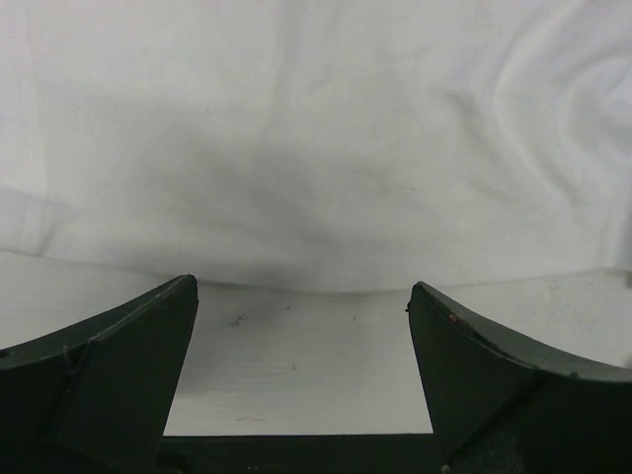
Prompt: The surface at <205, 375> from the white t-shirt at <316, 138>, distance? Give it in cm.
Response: Measured point to point, the surface at <205, 375> and the white t-shirt at <316, 138> are 12.5 centimeters apart.

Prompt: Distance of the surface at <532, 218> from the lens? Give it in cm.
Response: Looking through the camera, the surface at <532, 218> is about 20.2 centimeters away.

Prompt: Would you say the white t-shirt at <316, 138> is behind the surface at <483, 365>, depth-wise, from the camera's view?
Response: Yes.

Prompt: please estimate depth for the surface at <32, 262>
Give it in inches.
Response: The camera sees the surface at <32, 262> at a depth of 6.2 inches.

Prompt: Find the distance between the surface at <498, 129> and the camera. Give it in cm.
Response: From the lens, the surface at <498, 129> is about 18.4 centimeters away.

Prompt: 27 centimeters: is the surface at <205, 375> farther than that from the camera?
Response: No.

